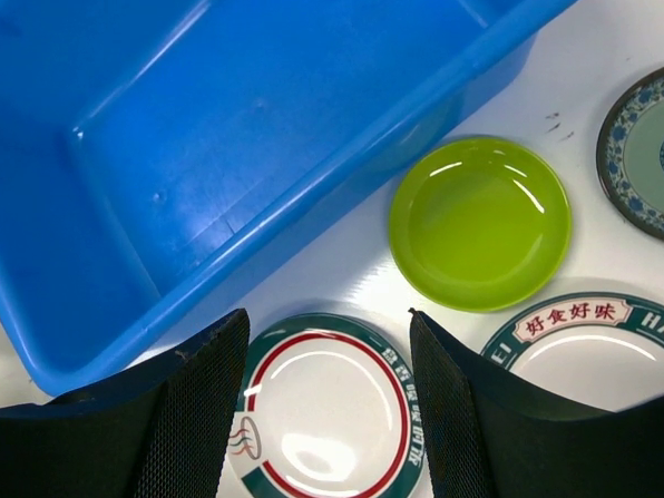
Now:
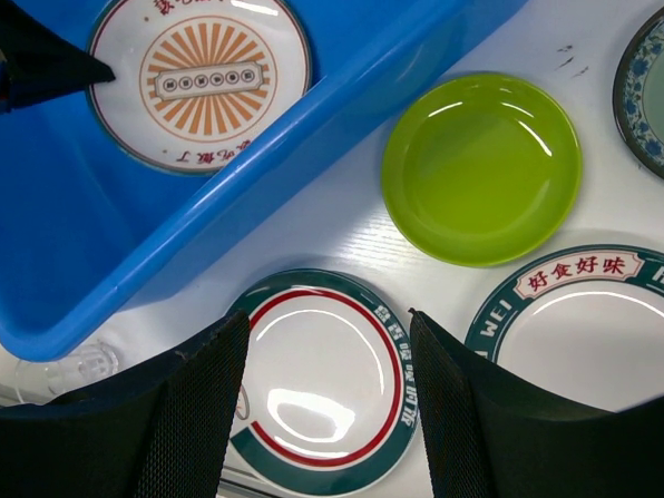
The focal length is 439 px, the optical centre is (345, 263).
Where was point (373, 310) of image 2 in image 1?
[381, 352]
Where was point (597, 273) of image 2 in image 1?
[590, 318]
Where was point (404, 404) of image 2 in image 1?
[411, 444]
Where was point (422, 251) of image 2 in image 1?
[426, 297]
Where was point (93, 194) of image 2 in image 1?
[119, 241]
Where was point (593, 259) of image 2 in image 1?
[585, 305]
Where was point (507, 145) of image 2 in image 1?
[503, 200]
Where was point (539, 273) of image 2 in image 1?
[536, 318]
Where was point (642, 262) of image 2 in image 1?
[630, 308]
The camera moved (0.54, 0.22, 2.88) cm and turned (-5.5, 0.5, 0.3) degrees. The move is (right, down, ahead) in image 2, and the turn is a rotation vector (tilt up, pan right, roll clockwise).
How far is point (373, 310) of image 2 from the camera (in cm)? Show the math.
In image 1: (381, 352)
Lens distortion: small
With the camera's turn undone = (381, 352) rotated by (5.5, -0.5, -0.3) degrees = (377, 309)
Disparity in x = 377 - 373 = 4 px, too small to triangulate
Estimated depth ~ 36.6 cm
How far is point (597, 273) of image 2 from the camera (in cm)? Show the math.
In image 1: (590, 318)
Lens distortion: small
With the camera's turn undone = (590, 318) rotated by (5.5, -0.5, -0.3) degrees = (583, 274)
Disparity in x = 583 - 597 = -14 px
Pixels from centre = 583 - 345 = 238 px
Depth = (focal length * move right - pixels from centre * move ahead) / disparity = (439 * 0.54 - 238 * 2.88) / (-14) = (237.06 - 685.44) / (-14) = -448.38 / (-14) = 32.0 cm
